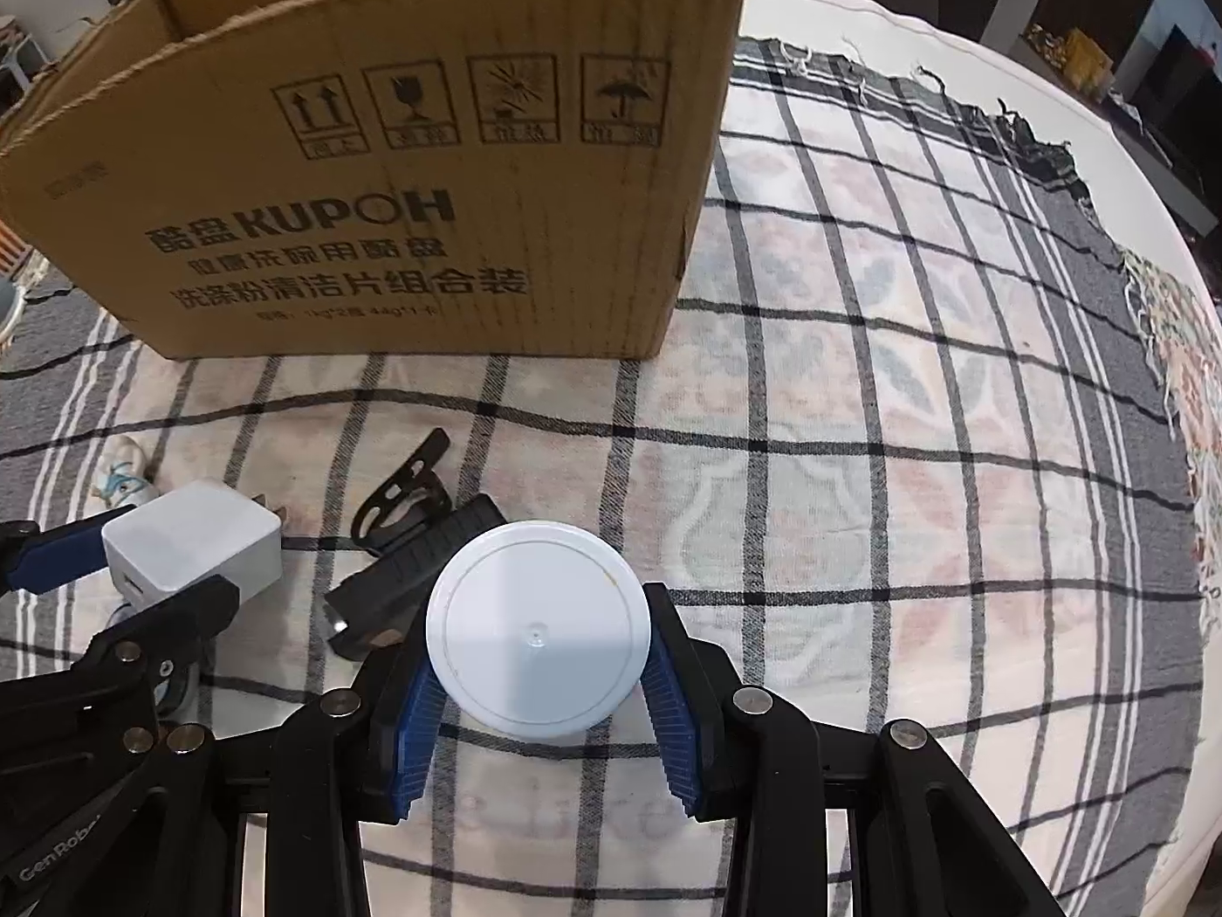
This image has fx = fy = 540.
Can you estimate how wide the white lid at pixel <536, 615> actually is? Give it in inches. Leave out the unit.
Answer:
1.5
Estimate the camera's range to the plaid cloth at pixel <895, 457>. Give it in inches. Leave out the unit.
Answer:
7.4
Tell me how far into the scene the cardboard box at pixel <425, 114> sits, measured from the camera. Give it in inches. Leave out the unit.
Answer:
3.7
